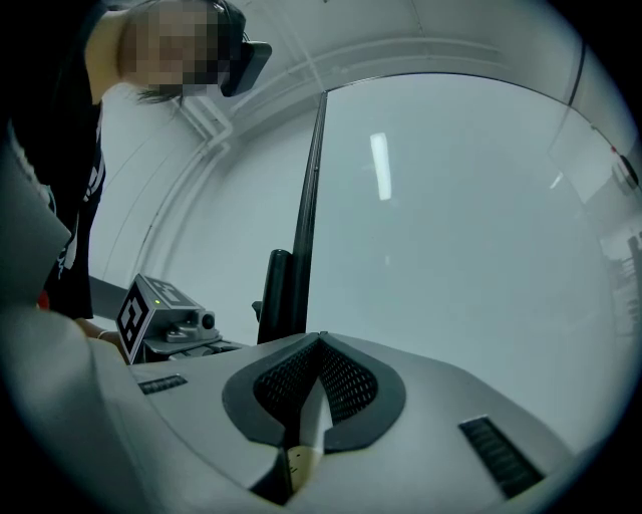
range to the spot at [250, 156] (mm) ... 1410
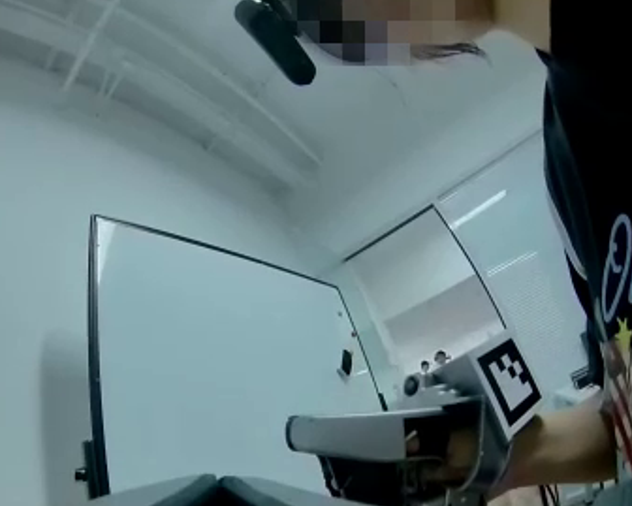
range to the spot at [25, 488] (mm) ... 244
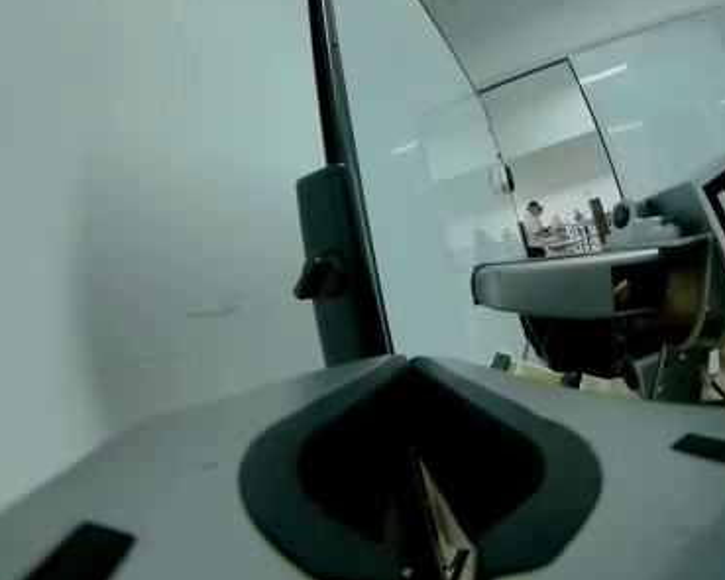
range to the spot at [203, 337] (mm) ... 519
